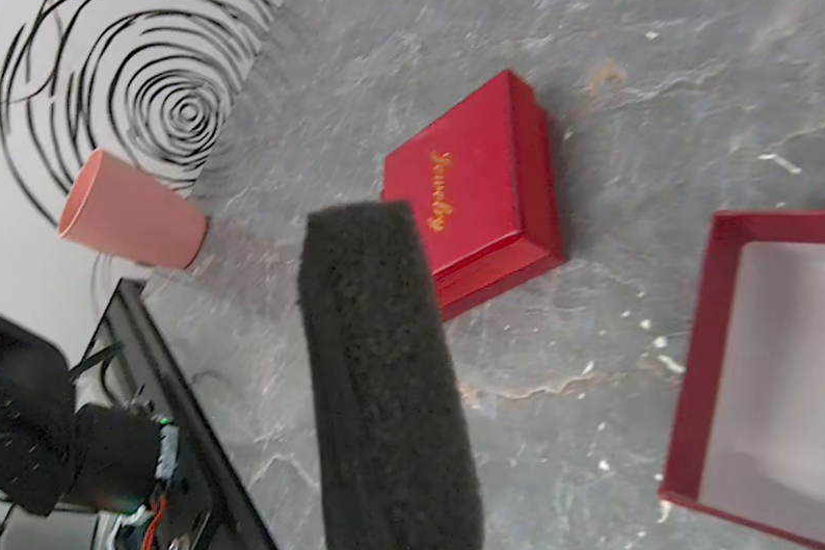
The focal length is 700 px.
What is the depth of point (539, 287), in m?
0.300
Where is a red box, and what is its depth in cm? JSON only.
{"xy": [474, 172], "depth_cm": 30.4}
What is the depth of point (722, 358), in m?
0.210
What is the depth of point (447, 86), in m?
0.414
